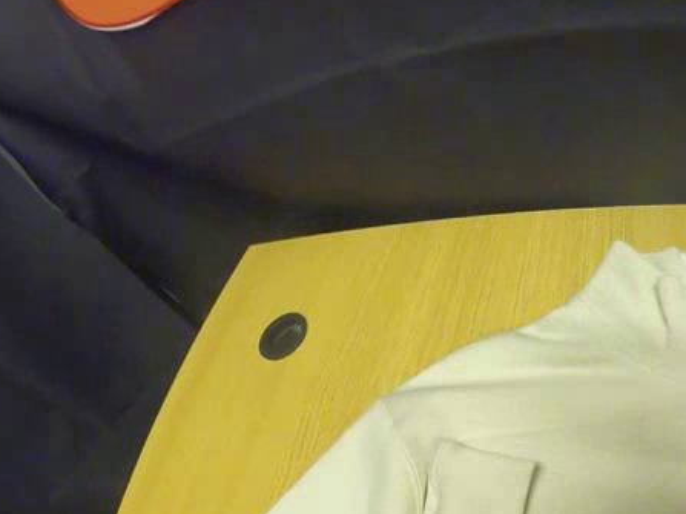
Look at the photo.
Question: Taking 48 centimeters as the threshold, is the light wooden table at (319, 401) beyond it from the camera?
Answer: no

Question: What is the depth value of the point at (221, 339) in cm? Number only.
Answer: 49.6

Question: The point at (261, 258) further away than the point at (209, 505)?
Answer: yes

